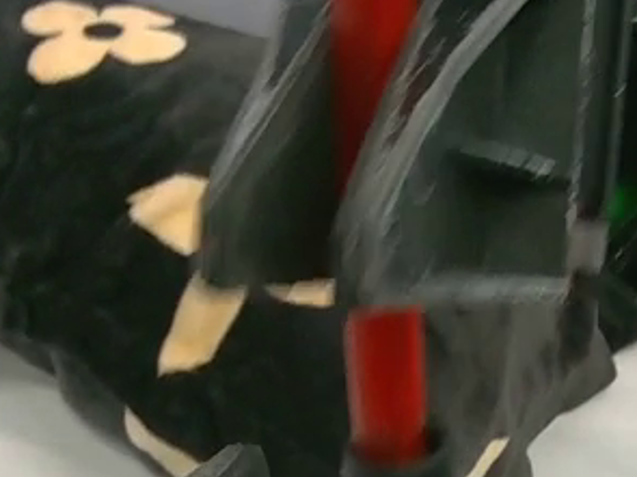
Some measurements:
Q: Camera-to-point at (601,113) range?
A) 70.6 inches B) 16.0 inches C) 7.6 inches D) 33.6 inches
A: C
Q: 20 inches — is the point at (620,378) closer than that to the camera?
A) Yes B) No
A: B
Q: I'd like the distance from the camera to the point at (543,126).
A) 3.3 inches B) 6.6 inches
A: B
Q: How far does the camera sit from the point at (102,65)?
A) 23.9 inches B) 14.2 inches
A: A
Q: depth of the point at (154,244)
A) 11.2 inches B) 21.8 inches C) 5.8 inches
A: B
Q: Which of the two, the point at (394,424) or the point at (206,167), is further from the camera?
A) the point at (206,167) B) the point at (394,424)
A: A
